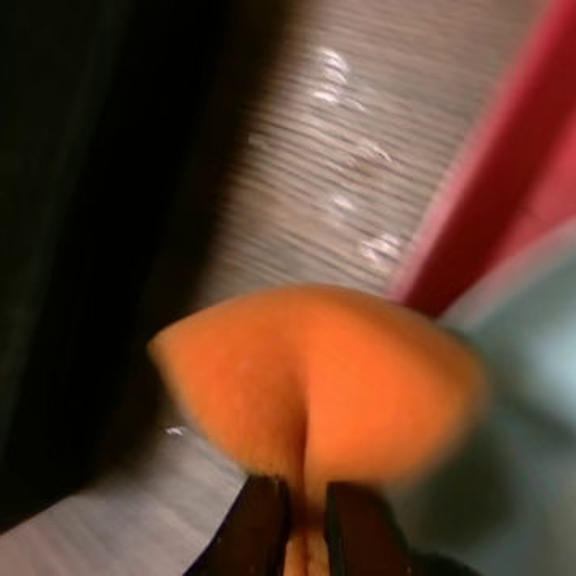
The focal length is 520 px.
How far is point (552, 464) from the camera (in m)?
0.110
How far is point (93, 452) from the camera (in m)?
0.179
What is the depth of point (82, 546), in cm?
18.1
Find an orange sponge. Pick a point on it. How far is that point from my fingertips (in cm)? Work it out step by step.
Where the fingertips would meet: pixel (306, 473), depth: about 9.5 cm
Orange sponge: pixel (327, 386), depth: about 8.4 cm
Ahead = object depth - fingertip depth = 8.4 - 9.5 = -1.1 cm
Right of the fingertips: about 0.4 cm
Down from the fingertips: about -1.8 cm
Straight-line distance = sqrt(ahead^2 + right^2 + down^2) = sqrt((-1.1)^2 + 0.4^2 + (-1.8)^2) = 2.1 cm
